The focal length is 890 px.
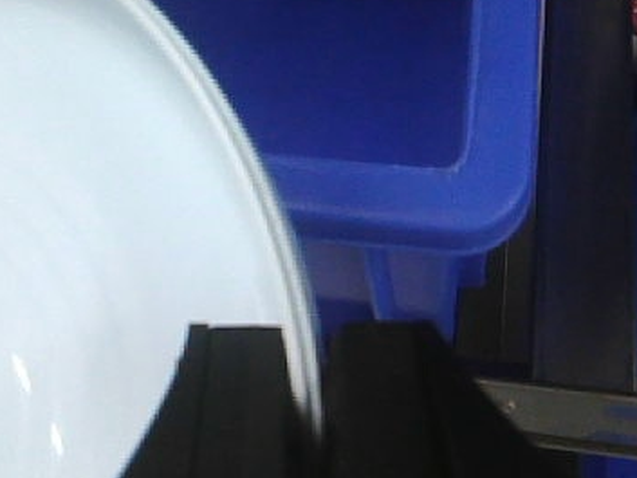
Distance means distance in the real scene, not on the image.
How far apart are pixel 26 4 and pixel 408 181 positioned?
11.1 centimetres

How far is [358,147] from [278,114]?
4.4cm

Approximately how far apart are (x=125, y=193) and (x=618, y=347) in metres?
0.26

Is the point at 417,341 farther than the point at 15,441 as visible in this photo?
No

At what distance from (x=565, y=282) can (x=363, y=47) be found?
0.15 meters

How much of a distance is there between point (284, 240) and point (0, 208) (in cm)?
6.3

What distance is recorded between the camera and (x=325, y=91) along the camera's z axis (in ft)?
1.39

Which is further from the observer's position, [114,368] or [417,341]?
[114,368]

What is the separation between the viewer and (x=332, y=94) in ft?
1.39

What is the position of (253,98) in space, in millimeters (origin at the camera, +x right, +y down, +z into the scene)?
(-31, -68, 429)

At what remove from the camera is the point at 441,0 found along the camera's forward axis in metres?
0.44

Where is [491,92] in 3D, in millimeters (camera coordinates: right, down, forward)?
(45, -38, 231)

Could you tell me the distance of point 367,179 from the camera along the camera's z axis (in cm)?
22.7

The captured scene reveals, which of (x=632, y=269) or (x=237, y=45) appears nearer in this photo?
(x=632, y=269)

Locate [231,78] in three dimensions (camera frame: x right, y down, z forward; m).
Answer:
(-0.043, -0.079, 0.435)

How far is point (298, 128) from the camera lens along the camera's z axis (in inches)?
16.38

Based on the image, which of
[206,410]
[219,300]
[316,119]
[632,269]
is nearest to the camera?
[206,410]

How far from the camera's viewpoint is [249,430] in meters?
0.09

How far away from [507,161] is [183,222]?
11.2 centimetres

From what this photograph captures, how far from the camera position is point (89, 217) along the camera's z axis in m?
0.15

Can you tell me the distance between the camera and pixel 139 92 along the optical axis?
0.448 feet

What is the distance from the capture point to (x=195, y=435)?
0.300 feet

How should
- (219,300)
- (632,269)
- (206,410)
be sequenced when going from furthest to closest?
1. (632,269)
2. (219,300)
3. (206,410)
